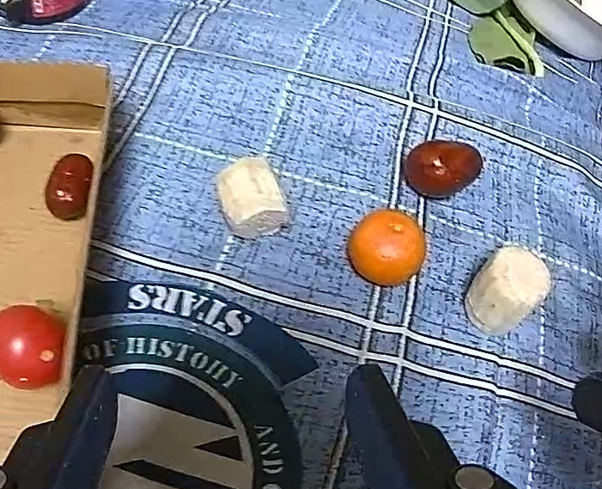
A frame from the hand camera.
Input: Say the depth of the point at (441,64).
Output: 32.7 cm
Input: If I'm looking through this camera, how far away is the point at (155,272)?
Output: 21.7 cm
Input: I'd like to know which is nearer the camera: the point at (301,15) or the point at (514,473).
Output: the point at (514,473)
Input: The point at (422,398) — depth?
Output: 20.7 cm
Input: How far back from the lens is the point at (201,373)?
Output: 19.6 cm
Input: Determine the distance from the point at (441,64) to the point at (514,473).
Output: 25.0 cm
